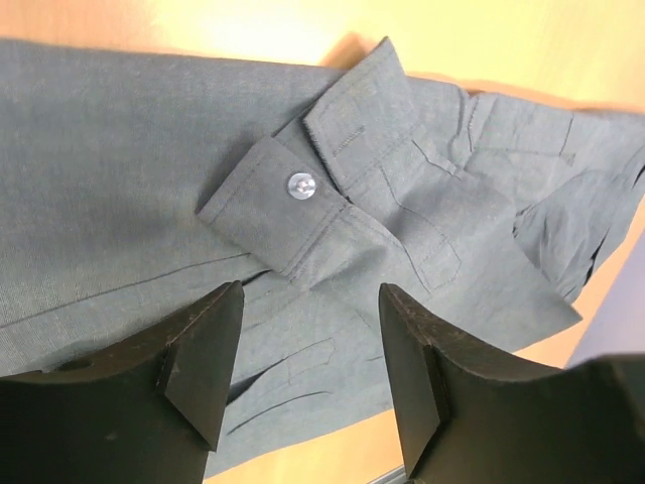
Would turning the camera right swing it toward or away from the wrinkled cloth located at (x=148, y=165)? away from
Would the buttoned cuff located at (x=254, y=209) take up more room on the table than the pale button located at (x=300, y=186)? yes
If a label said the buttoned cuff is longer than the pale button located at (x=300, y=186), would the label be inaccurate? no
